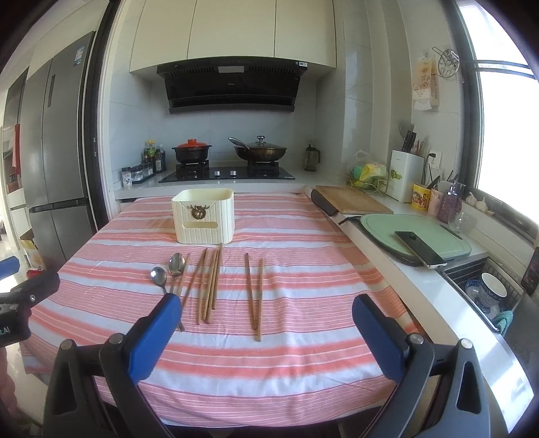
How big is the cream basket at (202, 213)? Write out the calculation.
Actual size ≈ 16.5 cm
Opposite edges: (173, 216), (234, 216)
Size in the image = 234 − 173 = 61 px
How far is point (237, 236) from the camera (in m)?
0.591
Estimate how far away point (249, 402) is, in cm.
20.0
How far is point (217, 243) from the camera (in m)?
0.552
